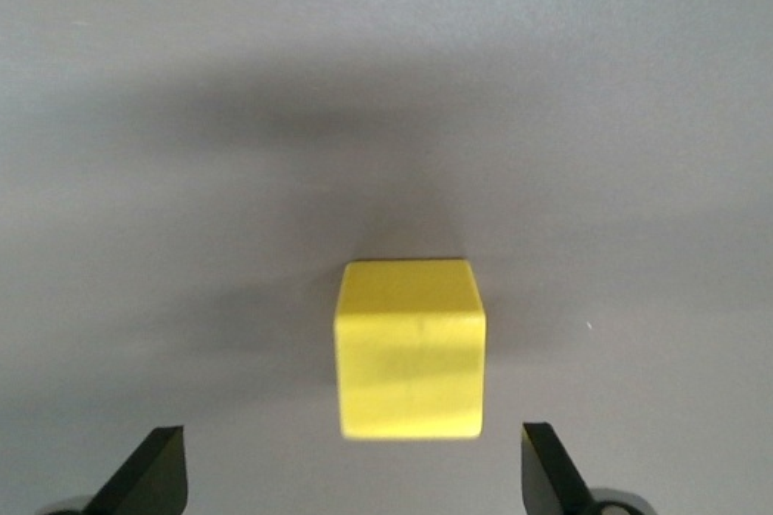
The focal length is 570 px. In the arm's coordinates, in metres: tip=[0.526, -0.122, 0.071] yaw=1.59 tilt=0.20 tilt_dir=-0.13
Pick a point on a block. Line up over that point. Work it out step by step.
Block: pixel (409, 347)
Where the gripper would land: (361, 374)
Offset right in the image ≈ 0.016 m
Offset up in the image ≈ 0.011 m
Image right, in the arm's axes = (cos(yaw), sin(yaw)) = (cos(1.59), sin(1.59)) = (-0.019, 1.000)
Image up, in the arm's axes = (-sin(yaw), cos(yaw)) = (-1.000, -0.019)
Move = offset right × image right + offset up × image up = 0.016 × (-0.019, 1.000) + 0.011 × (-1.000, -0.019) = (-0.011, 0.016) m
Goal = tip + move = (0.526, -0.122) + (-0.011, 0.016) = (0.515, -0.106) m
Distance to move = √((-0.011)² + 0.016²) = 0.019 m
Already lined up (within 0.02 m)? 0.019 < 0.02, so yes
